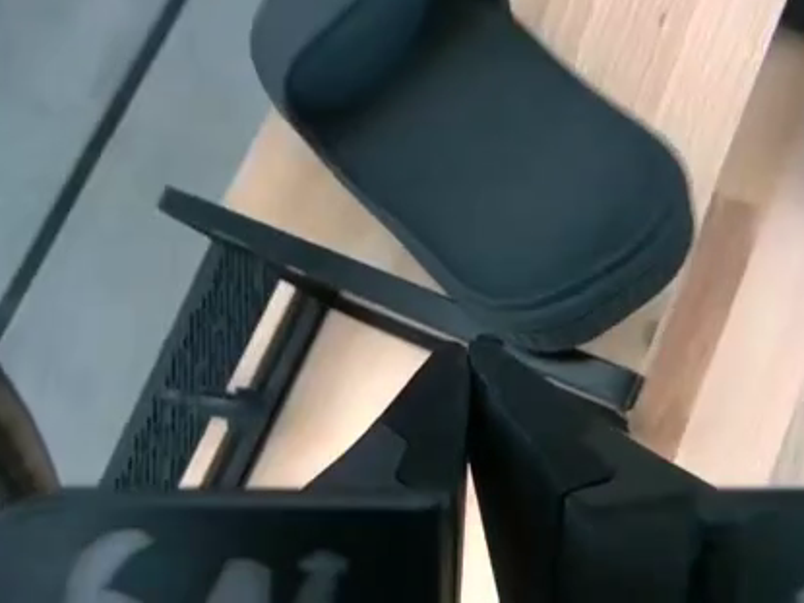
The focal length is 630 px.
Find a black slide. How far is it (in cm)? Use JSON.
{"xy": [520, 185], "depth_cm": 19.9}
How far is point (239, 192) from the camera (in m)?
0.292
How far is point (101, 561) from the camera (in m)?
0.034
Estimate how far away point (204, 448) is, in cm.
40.9
